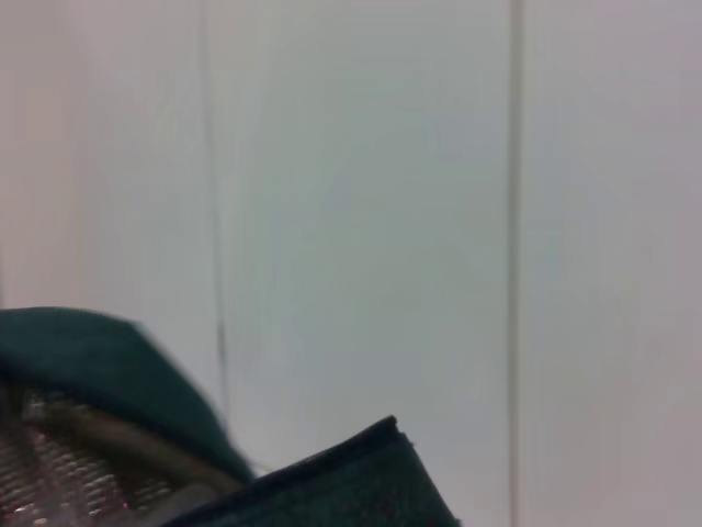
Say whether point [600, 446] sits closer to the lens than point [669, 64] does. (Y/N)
N.
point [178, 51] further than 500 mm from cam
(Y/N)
Y.
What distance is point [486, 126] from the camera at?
I'd estimate 447 mm.
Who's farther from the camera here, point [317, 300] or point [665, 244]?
My answer is point [317, 300].
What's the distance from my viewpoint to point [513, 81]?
Looks like 430 mm.
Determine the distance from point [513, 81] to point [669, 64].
About 95 mm, straight-line.
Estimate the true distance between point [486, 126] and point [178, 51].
Close to 372 mm.
